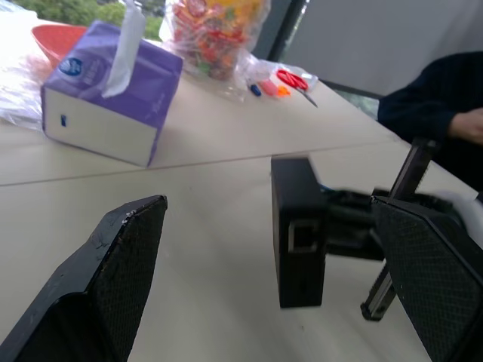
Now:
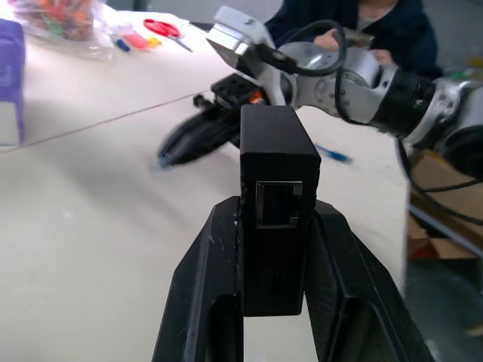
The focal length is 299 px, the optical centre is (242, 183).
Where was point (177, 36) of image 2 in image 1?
[305, 90]
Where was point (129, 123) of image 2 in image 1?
[248, 167]
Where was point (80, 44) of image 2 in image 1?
[220, 83]
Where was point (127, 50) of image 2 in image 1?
[259, 95]
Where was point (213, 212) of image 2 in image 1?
on the gripper
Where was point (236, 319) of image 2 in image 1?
on the gripper
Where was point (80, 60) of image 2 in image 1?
[216, 97]
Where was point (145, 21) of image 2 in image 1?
[278, 71]
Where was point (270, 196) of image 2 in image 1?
moved
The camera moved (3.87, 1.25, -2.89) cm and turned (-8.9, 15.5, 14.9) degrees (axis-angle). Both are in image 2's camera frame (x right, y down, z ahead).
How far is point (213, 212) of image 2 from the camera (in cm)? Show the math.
Match in image 1: it moves with the camera, so can't triangulate
Estimated depth: about 8.4 cm
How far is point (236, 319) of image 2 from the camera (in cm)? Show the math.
Match in image 1: it moves with the camera, so can't triangulate
Estimated depth: about 6.0 cm
